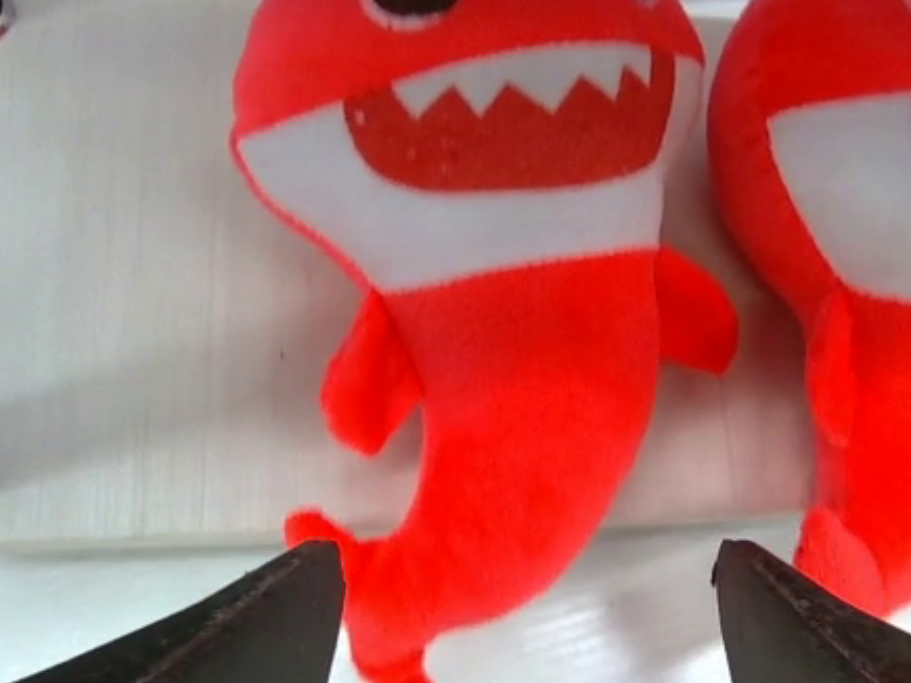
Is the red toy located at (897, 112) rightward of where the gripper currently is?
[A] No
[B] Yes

[B]

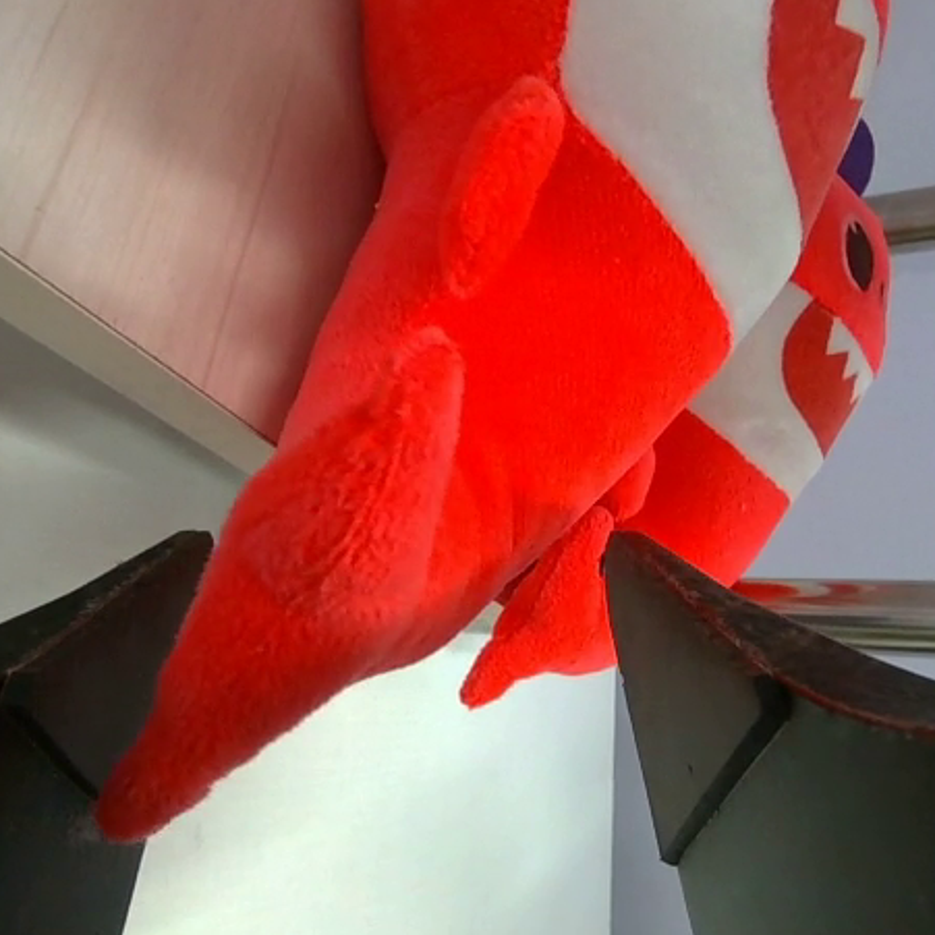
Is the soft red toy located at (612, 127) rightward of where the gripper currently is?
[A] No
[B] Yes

[B]

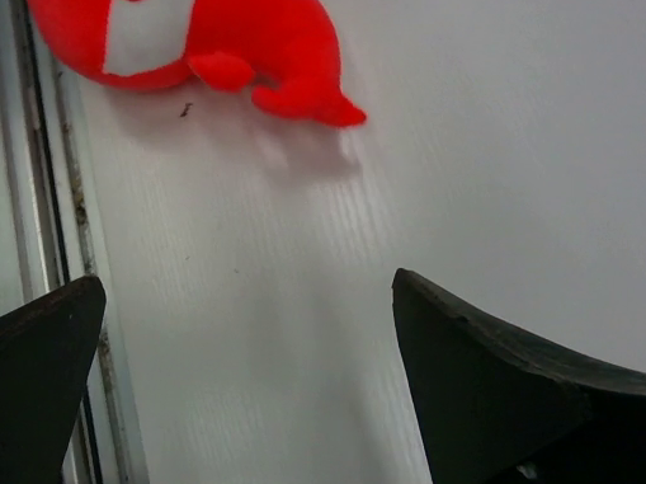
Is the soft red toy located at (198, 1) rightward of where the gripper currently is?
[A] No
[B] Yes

[A]

